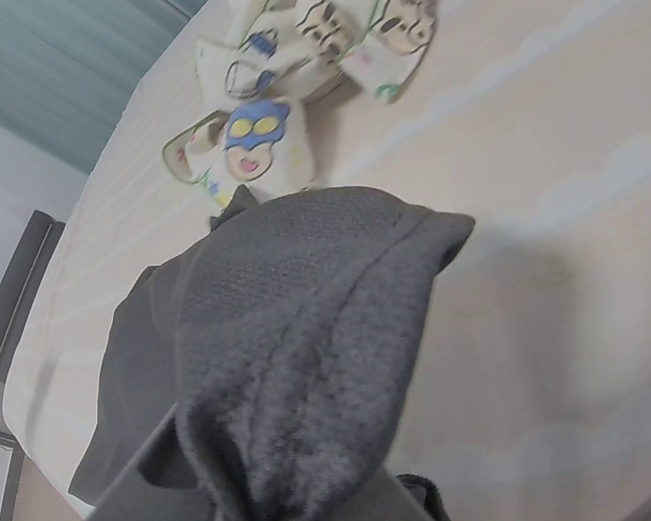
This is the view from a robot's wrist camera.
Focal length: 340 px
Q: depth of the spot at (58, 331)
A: approx. 47.7 cm
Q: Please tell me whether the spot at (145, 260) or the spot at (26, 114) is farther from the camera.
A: the spot at (26, 114)
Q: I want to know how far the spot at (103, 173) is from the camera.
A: approx. 77.2 cm
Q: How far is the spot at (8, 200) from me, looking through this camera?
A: approx. 166.3 cm
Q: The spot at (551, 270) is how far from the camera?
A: approx. 11.2 cm
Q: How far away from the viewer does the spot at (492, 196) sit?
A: approx. 13.4 cm
